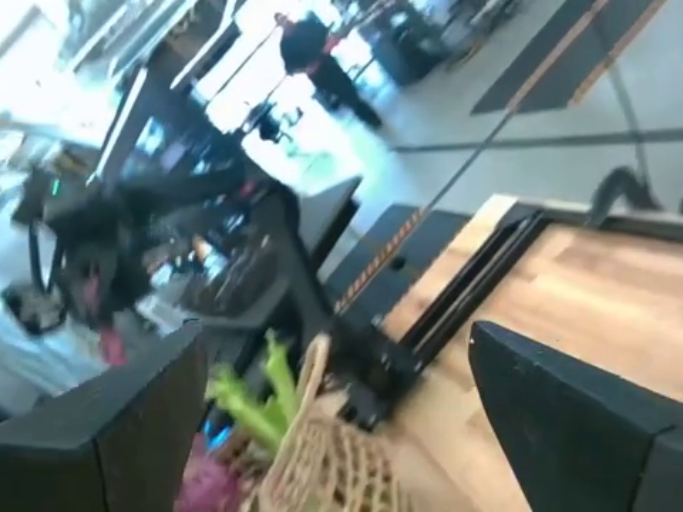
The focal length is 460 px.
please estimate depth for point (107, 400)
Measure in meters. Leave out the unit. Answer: 0.064
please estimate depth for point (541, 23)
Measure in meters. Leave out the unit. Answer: 3.716
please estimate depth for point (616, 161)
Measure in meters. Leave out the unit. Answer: 2.100
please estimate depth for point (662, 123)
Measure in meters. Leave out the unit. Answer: 2.060
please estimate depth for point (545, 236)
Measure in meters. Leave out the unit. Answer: 0.748
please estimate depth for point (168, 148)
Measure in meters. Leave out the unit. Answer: 1.062
